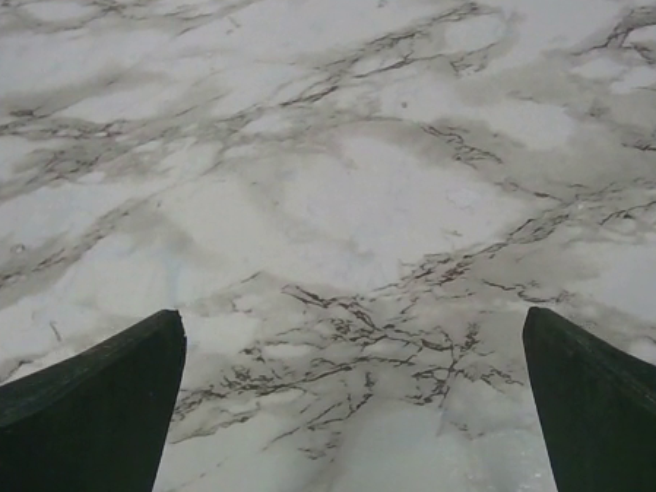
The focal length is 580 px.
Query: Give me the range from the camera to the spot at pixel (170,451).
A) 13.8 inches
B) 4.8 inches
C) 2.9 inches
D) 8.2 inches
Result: D) 8.2 inches
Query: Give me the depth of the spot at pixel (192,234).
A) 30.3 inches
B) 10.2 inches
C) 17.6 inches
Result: B) 10.2 inches
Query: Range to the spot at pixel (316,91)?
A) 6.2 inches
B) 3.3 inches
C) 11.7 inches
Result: C) 11.7 inches
